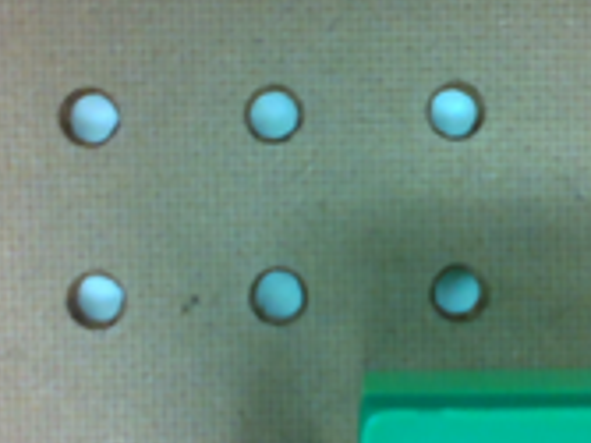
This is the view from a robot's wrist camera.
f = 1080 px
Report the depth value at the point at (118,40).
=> 15.3 cm
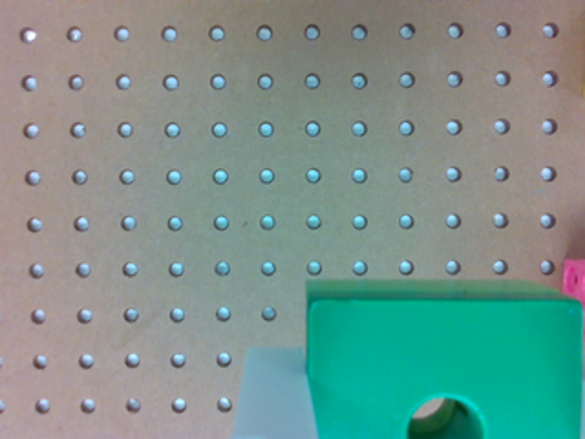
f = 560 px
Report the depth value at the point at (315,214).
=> 30.5 cm
